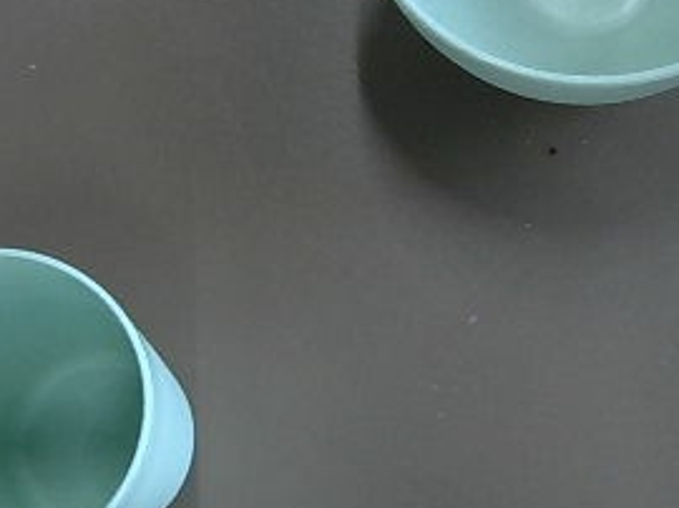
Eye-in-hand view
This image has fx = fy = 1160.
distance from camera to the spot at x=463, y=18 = 35.1 centimeters
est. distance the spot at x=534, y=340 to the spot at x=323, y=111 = 9.8 centimeters
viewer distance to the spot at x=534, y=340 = 34.2 centimeters
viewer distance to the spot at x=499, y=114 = 36.2 centimeters
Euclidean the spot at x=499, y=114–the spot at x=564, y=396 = 9.0 centimeters
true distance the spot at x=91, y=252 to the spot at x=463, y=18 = 13.5 centimeters
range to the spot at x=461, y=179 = 35.8 centimeters
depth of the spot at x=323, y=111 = 36.9 centimeters
